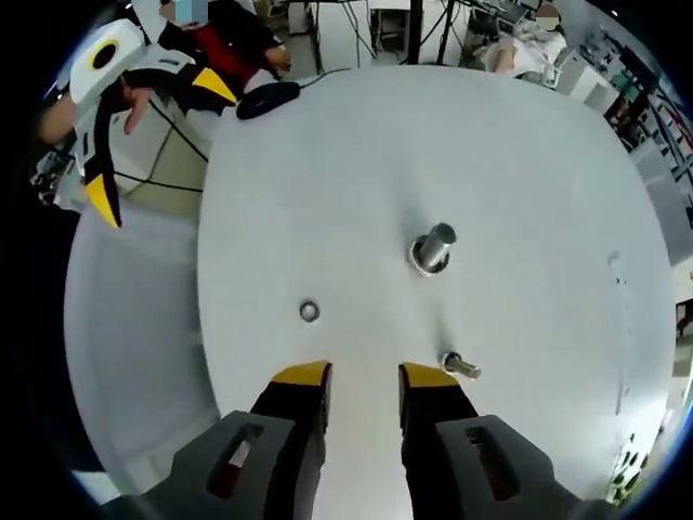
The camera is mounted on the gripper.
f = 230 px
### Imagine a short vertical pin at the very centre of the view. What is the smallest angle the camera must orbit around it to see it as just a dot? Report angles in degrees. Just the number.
17

